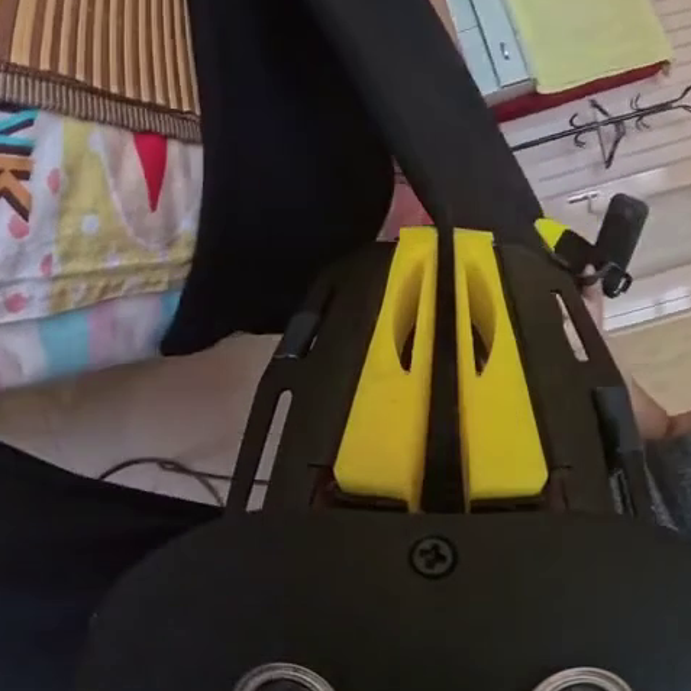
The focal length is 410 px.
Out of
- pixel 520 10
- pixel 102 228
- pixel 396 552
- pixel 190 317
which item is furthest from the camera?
pixel 520 10

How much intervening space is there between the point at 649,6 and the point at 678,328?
1828mm

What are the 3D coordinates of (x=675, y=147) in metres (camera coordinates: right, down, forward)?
(1.949, -1.108, 1.672)

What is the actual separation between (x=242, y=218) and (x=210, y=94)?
6.9 cm

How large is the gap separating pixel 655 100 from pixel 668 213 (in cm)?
72.2

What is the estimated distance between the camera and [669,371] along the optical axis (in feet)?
3.510

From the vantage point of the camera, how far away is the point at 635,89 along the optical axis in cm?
163.5

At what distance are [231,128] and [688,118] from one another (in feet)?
9.074

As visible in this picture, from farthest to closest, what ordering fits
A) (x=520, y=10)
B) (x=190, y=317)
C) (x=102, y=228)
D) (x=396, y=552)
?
1. (x=520, y=10)
2. (x=190, y=317)
3. (x=102, y=228)
4. (x=396, y=552)

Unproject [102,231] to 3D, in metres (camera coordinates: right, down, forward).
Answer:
(-0.105, -0.041, 0.157)

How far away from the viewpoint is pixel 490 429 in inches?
2.79

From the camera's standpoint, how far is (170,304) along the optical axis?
0.699ft

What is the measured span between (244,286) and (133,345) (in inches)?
2.94

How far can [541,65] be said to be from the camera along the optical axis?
5.303 ft

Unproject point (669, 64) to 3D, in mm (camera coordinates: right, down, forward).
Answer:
(1779, -1513, 1391)

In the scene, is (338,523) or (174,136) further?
(174,136)

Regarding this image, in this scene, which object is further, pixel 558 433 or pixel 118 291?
pixel 118 291

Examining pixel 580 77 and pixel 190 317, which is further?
pixel 580 77

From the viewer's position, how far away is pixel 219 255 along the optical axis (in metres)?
0.216

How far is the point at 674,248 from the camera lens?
1889mm

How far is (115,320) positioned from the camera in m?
0.188

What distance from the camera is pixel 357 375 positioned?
0.084 meters
